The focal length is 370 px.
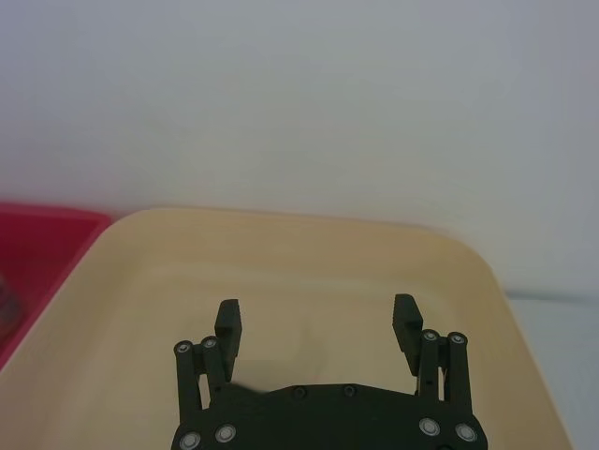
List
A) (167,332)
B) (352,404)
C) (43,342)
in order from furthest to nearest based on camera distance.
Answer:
(167,332)
(43,342)
(352,404)

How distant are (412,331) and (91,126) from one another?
310mm

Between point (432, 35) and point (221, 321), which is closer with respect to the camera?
point (221, 321)

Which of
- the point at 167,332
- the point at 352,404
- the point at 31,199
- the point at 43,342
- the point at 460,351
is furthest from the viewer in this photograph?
the point at 31,199

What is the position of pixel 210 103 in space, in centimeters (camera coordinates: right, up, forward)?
(-7.3, 9.7, 29.3)

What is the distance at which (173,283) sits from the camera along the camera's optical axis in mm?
346

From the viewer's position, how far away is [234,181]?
1.130 ft

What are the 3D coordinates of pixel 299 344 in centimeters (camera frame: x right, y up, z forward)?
(-0.2, -10.1, 31.0)

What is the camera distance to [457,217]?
345mm

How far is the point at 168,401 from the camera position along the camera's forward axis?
260mm

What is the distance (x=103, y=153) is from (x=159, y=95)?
0.296 ft

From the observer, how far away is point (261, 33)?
0.829 feet

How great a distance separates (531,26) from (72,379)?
0.389m

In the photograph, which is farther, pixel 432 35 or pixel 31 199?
pixel 31 199

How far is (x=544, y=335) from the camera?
1.051ft

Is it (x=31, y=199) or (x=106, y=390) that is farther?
(x=31, y=199)

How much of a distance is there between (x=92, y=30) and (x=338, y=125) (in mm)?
192

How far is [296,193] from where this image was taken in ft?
1.138

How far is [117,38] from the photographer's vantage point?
26.3cm

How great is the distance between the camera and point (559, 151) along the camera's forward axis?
0.958ft

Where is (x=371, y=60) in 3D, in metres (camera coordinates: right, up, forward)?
(0.049, 0.116, 0.259)

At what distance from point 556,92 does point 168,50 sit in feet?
0.922

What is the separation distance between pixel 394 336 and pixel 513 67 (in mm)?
223
